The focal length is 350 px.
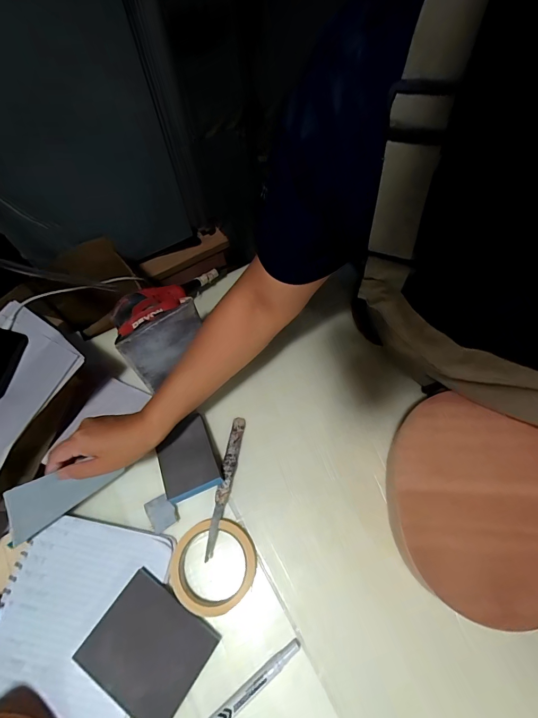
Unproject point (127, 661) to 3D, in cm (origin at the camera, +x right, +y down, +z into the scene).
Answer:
(-14.8, 31.6, 36.2)

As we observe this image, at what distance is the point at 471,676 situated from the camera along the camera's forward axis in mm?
411

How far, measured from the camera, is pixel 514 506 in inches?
14.13

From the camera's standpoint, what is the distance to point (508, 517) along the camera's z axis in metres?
0.356

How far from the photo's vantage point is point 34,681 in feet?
1.192

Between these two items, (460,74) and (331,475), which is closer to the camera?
(460,74)

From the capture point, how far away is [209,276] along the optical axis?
57.2cm

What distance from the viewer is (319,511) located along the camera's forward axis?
0.455m

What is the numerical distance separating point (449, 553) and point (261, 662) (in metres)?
0.234

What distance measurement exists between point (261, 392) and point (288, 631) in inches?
11.36

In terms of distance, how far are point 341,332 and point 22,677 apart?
55.9cm

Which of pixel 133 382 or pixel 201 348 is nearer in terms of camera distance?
pixel 201 348

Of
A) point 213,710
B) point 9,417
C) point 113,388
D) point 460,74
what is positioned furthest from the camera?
point 113,388

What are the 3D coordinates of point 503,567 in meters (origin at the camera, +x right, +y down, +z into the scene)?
(0.231, 0.205, 0.341)

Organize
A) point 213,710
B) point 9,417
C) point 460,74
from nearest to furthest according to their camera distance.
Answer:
point 460,74 < point 213,710 < point 9,417

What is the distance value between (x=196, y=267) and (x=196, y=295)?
26.2 cm

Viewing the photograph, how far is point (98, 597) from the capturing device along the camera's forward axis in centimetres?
40.0

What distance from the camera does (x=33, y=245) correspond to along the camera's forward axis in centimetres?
62.7

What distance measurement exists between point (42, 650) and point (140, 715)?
0.126 metres

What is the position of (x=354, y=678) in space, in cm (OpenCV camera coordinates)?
(9.8, 36.8, 40.0)

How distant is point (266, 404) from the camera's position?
51.1 centimetres

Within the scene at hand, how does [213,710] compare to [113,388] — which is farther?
[113,388]

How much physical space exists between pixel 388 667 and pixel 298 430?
293mm
